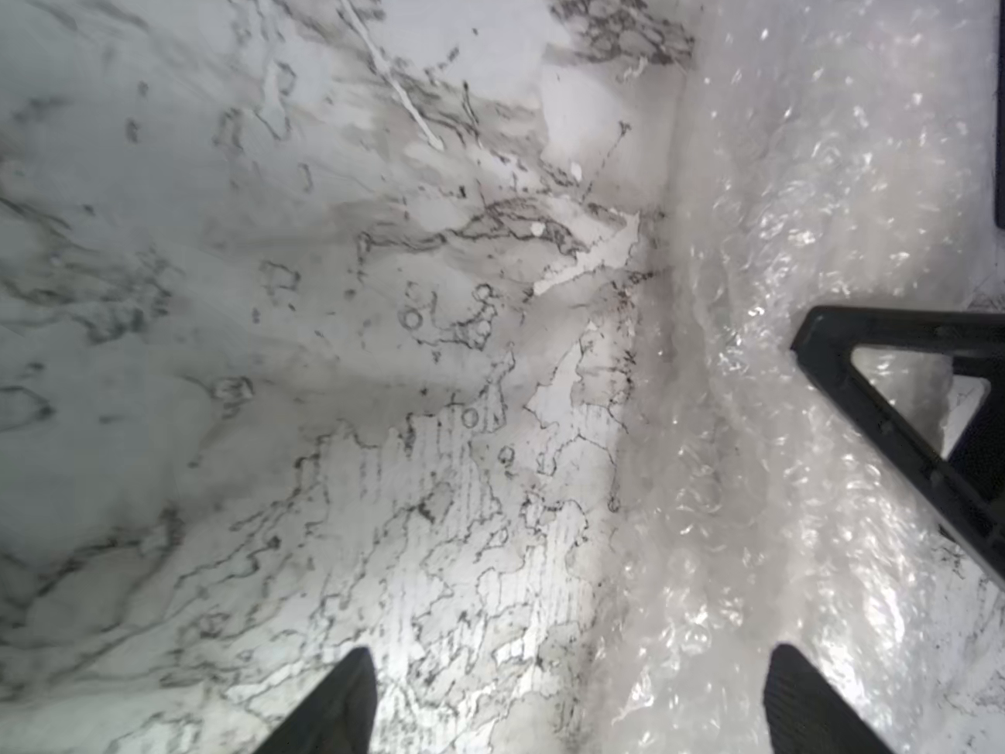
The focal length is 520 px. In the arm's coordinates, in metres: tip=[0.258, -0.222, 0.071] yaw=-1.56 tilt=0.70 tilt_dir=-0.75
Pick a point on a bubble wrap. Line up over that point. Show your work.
Bubble wrap: pixel (831, 186)
Spot straight below the gripper: (454, 571)
Offset right in the image: about 0.110 m
Offset up in the image: about 0.109 m
Image right, in the arm's axes = (cos(yaw), sin(yaw)) = (cos(-1.56), sin(-1.56)) = (0.011, -1.000)
Image up, in the arm's axes = (-sin(yaw), cos(yaw)) = (1.000, 0.011)
Move = offset right * image right + offset up * image up = 0.110 * (0.011, -1.000) + 0.109 * (1.000, 0.011) = (0.110, -0.109) m
New position = tip + move = (0.258, -0.222) + (0.110, -0.109) = (0.368, -0.331) m
Distance to move = sqrt(0.110^2 + (-0.109)^2) = 0.155 m
Lined up before the move (within 0.02 m)? 0.155 >= 0.02, so no
